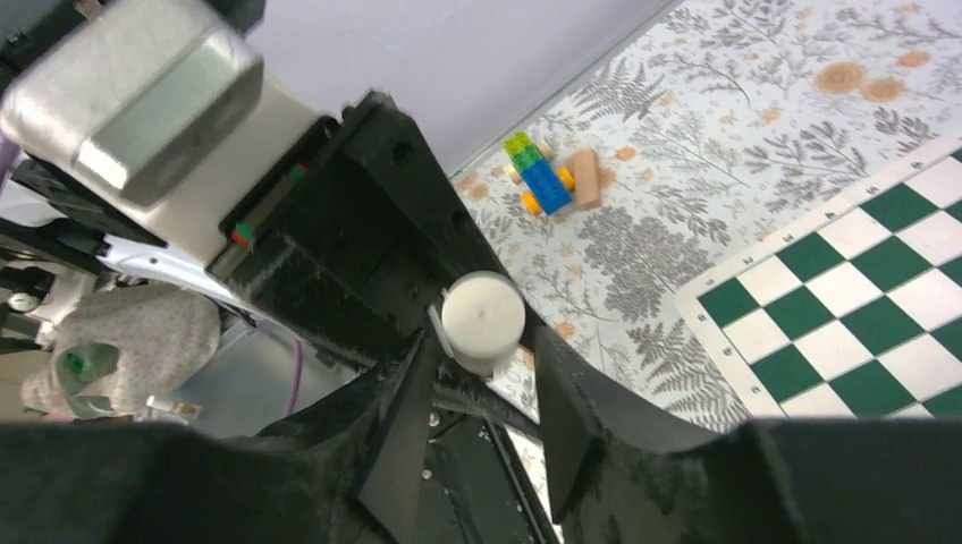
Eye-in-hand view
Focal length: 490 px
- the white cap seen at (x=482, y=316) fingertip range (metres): 0.016
